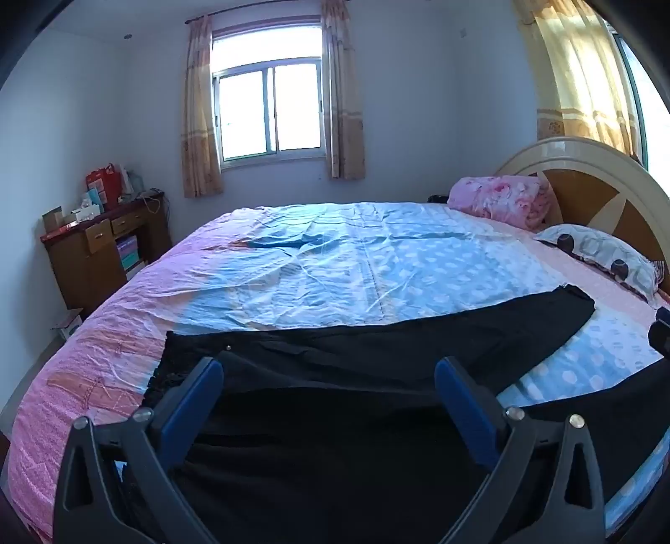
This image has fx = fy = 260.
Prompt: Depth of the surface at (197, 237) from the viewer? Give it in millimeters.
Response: 931 mm.

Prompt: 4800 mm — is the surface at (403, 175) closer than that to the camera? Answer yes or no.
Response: yes

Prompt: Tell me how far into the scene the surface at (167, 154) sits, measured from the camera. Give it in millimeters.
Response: Close to 1826 mm.

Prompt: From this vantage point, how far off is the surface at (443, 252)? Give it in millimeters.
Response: Approximately 676 mm.

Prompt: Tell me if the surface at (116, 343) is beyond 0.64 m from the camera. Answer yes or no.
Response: no

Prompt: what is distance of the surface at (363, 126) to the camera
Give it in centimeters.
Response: It's roughly 187.6 cm from the lens.

